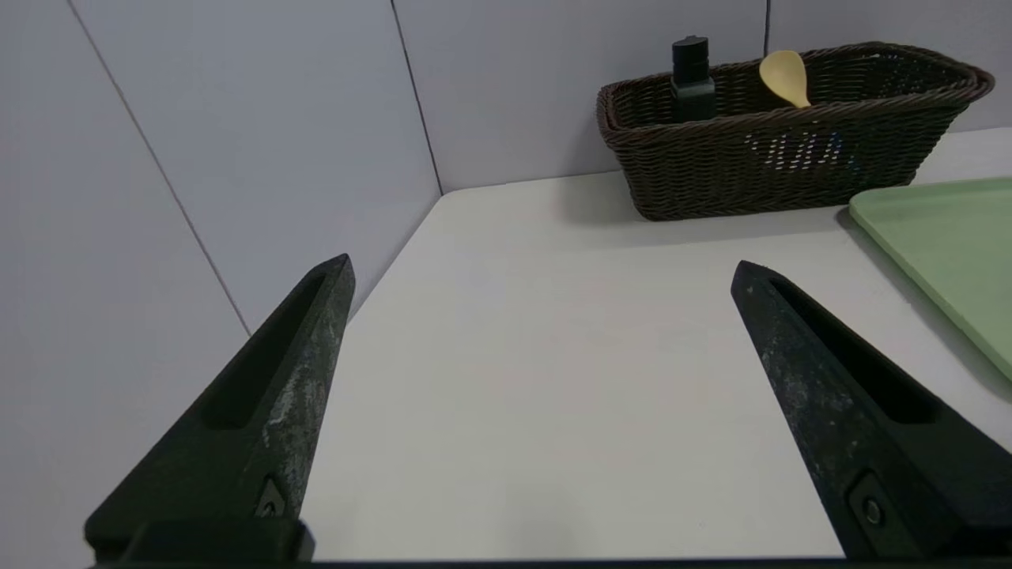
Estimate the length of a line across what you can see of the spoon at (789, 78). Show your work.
Actual span ≈ 4.3 cm
Endpoints: (764, 83), (805, 76)
Span in the image = √((805 - 764)² + (83 - 76)²) = 42 px
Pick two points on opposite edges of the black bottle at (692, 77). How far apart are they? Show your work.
Actual span ≈ 3.4 cm
Endpoints: (671, 79), (710, 77)
Span in the image = √((710 - 671)² + (79 - 77)²) = 39 px
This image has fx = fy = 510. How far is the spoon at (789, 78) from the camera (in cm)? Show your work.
Depth = focal length × actual span / span in the image = 510 × 4.3 / 42 = 52.2 cm
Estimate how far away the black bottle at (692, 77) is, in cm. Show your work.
Depth = focal length × actual span / span in the image = 510 × 3.4 / 39 = 44.5 cm
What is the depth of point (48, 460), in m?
0.216
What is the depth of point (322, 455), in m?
0.312
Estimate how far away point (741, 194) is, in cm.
45.7
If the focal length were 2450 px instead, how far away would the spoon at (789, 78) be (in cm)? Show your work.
Depth = focal length × actual span / span in the image = 2450 × 4.3 / 42 = 250.8 cm
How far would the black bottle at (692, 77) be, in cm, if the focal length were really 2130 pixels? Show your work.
Depth = focal length × actual span / span in the image = 2130 × 3.4 / 39 = 185.7 cm
